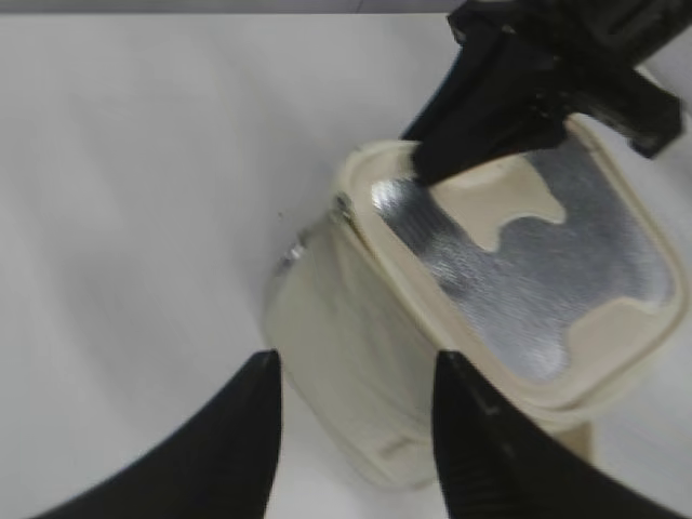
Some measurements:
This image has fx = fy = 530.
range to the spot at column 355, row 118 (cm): 35.8
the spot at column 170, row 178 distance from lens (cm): 28.6
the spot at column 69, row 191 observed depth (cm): 26.1
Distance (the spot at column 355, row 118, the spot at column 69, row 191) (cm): 18.1
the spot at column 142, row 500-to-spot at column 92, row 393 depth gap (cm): 16.2
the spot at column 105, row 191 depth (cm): 26.8
